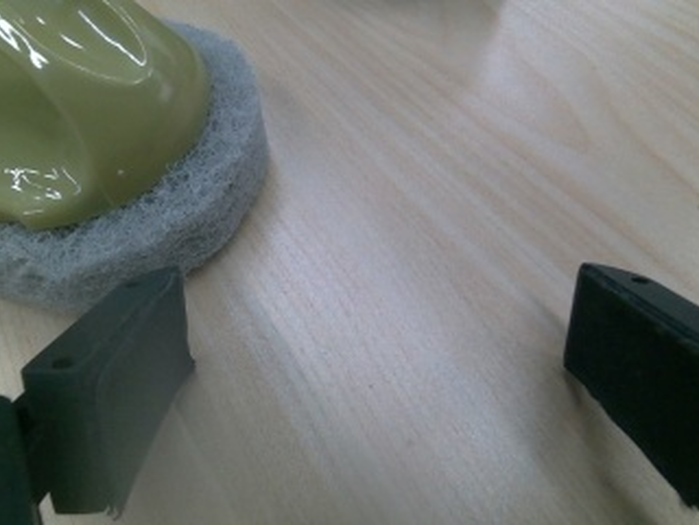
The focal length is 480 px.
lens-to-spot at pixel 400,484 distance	9.0 cm
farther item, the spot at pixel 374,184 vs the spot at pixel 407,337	the spot at pixel 374,184
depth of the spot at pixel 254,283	10.9 cm
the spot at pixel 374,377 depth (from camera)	9.9 cm
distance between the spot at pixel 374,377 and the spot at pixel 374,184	5.1 cm
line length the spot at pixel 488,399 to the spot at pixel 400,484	2.5 cm
